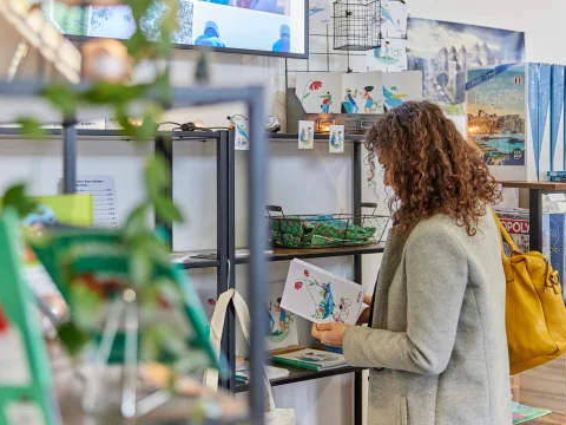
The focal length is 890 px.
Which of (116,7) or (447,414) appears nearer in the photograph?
(447,414)

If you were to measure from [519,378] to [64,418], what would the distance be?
11.1 feet

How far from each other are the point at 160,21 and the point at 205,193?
244 cm

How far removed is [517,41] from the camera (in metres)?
4.02

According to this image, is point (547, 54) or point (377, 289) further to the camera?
point (547, 54)

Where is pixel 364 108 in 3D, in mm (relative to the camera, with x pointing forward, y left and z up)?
(3220, -297, 379)

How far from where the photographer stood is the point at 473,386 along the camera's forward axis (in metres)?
2.20

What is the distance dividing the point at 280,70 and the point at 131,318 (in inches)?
105

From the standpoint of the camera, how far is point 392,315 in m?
2.26

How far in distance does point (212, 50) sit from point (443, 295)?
1.32 meters

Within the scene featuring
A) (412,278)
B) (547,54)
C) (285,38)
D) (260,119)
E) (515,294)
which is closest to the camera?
(260,119)

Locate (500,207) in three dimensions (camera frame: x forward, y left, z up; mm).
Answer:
(3706, -912, 22)

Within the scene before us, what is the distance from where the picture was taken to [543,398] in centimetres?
371

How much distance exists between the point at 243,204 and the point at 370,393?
43.6 inches

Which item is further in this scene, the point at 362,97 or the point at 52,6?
the point at 362,97

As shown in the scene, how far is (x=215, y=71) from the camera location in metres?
3.11

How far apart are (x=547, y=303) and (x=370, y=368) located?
0.69 meters

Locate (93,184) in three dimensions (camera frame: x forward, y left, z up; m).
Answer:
(2.81, 0.59, 0.09)

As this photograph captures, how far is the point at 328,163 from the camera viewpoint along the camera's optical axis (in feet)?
11.3

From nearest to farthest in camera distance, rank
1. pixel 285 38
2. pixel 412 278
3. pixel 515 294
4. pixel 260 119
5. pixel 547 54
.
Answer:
pixel 260 119
pixel 412 278
pixel 515 294
pixel 285 38
pixel 547 54

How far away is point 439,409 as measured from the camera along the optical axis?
2.21 m

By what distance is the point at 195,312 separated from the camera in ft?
2.32

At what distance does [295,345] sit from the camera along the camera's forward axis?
3377 millimetres
